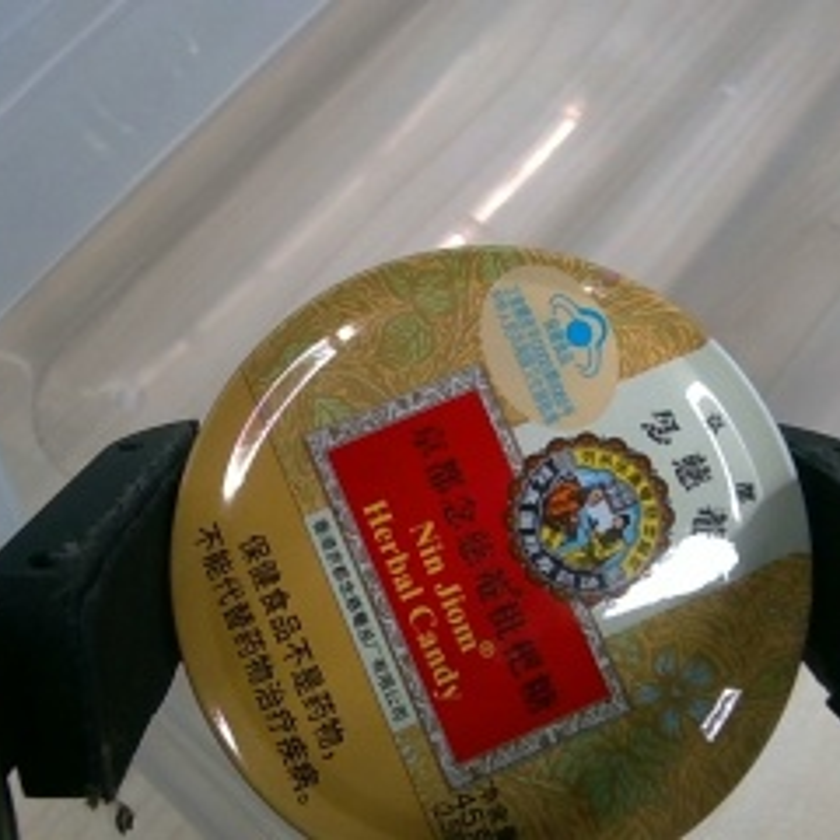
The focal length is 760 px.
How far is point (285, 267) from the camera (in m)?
0.241
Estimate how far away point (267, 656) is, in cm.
7.7
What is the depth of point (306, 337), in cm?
8.0
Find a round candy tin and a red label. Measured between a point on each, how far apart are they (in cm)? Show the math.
Round candy tin: at (495, 568), depth ~ 7.7 cm
Red label: at (495, 635), depth ~ 7.7 cm
Gap in the image plane ~ 0.7 cm
Depth gap = 7.7 - 7.7 = 0.0 cm
Distance = sqrt(gap in the image plane**2 + depth gap**2) = sqrt(0.7**2 + 0.0**2) = 0.7 cm
